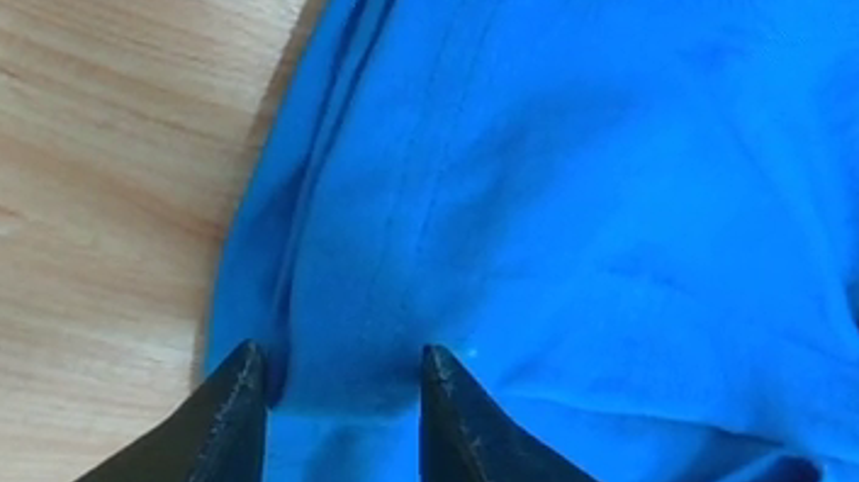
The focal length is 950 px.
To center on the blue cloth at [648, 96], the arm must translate right.
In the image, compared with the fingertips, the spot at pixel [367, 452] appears lower.
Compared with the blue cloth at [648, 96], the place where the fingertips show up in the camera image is lower.
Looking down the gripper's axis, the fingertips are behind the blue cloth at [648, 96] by 4.0 cm.
